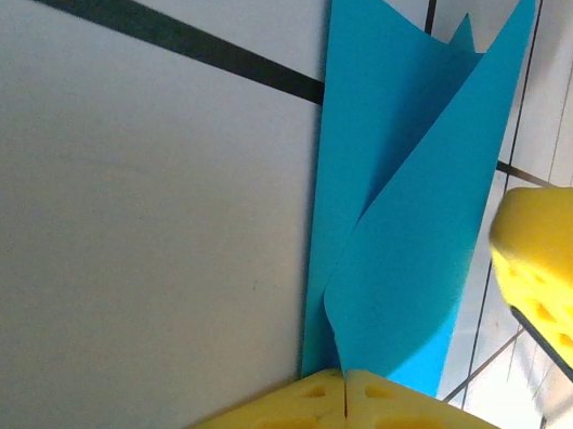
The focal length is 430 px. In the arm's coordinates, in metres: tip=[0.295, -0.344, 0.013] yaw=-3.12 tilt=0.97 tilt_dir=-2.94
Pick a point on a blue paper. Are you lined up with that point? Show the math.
Blue paper: pixel (417, 105)
Going straight down, the gripper lands at: (317, 381)
Offset right in the picture ≈ 0.033 m
Offset up in the picture ≈ 0.059 m
Picture right, in the arm's axes = (cos(yaw), sin(yaw)) = (cos(-3.12), sin(-3.12)) = (-1.000, -0.022)
Picture up, in the arm's axes = (-sin(yaw), cos(yaw)) = (0.022, -1.000)
Move = offset right * picture right + offset up * picture up = 0.033 * (-1.000, -0.022) + 0.059 * (0.022, -1.000) = (-0.032, -0.060) m
Goal = tip + move = (0.295, -0.344) + (-0.032, -0.060) = (0.263, -0.404) m
Distance to move = sqrt((-0.032)^2 + (-0.060)^2) = 0.068 m
Lined up (within 0.02 m)? 0.068 >= 0.02, so no
